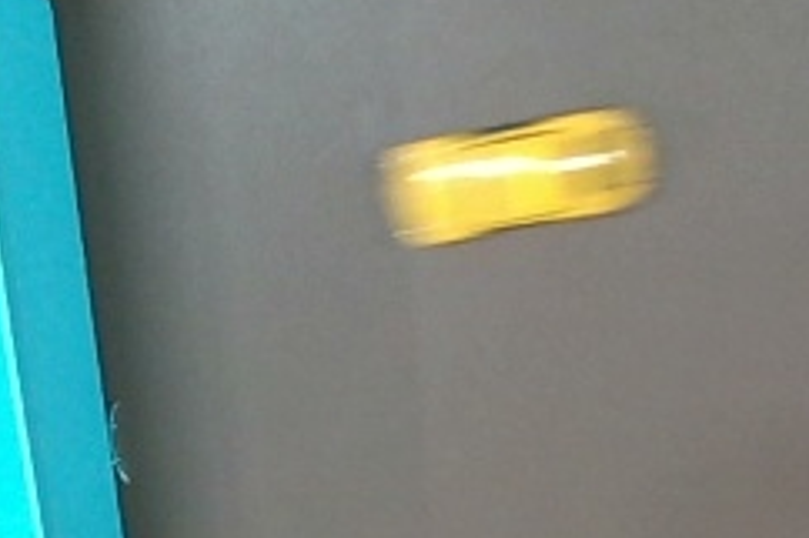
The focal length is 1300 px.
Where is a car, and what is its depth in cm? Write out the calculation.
Pixel: (519, 178)
Opposite edges: (386, 200), (656, 153)
Span in pixels = √((656 - 386)² + (200 - 153)²) = 274 px
Actual span ≈ 12.8 cm
Distance from the camera = focal length × actual span / span in pixels = 1300 × 12.8 / 274 = 60.7 cm
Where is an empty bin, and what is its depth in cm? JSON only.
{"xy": [75, 406], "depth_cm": 61.9}
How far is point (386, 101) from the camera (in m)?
0.599
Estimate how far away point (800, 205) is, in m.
0.600
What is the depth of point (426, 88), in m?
0.597
